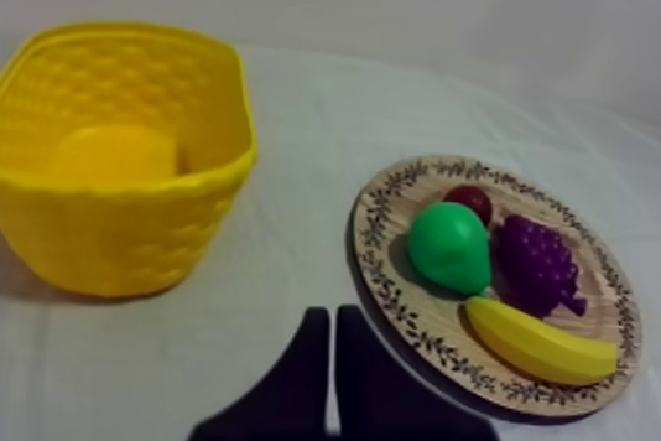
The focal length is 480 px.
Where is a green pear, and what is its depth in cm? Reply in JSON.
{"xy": [448, 248], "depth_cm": 36.5}
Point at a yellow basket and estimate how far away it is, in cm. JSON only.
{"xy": [110, 149], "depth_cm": 41.8}
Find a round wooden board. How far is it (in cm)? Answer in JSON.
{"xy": [609, 300], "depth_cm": 43.3}
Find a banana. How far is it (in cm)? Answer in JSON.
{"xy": [540, 340], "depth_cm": 32.7}
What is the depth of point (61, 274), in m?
0.277
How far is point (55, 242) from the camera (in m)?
0.249
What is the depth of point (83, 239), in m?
0.250
